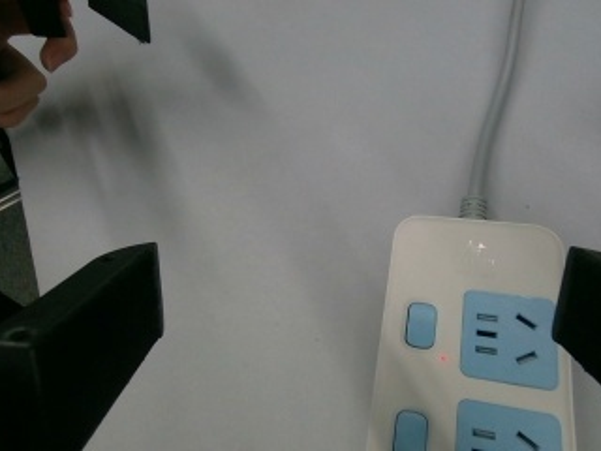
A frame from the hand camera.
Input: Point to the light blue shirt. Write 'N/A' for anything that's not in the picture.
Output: N/A
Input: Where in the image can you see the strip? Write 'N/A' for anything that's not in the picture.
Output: <470, 329>
